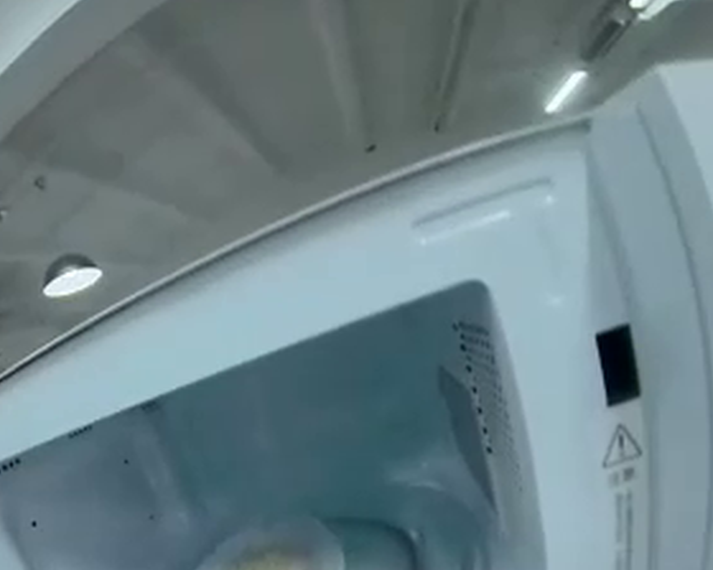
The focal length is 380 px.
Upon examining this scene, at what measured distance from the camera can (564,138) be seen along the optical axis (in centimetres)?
10.9

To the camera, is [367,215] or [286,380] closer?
[367,215]

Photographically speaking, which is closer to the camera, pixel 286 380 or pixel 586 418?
pixel 586 418

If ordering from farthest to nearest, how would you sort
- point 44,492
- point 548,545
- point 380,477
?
point 380,477
point 44,492
point 548,545

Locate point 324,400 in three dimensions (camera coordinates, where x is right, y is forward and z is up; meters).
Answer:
(-0.029, 0.366, -0.112)

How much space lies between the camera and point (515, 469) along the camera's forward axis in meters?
0.13

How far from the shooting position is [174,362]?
10.9 centimetres

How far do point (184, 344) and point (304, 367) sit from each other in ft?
0.87

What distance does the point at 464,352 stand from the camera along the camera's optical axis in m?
0.17

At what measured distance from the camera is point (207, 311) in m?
0.11

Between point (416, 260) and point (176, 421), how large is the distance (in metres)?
0.36

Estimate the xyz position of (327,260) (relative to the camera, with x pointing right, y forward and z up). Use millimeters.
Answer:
(-8, 109, 7)

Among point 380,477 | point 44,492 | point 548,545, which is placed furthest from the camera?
point 380,477

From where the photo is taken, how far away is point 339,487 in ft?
1.18

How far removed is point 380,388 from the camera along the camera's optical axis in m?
0.36

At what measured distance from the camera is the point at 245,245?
0.11 metres

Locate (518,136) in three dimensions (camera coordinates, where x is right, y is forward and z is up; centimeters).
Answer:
(4.4, 11.0, 4.2)

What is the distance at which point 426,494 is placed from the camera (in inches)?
12.19

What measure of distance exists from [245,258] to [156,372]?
0.05 metres

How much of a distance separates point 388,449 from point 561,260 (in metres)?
0.30

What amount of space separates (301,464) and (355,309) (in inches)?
12.28

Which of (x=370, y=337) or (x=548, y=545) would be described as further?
(x=370, y=337)

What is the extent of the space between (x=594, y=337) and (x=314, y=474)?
0.33 m
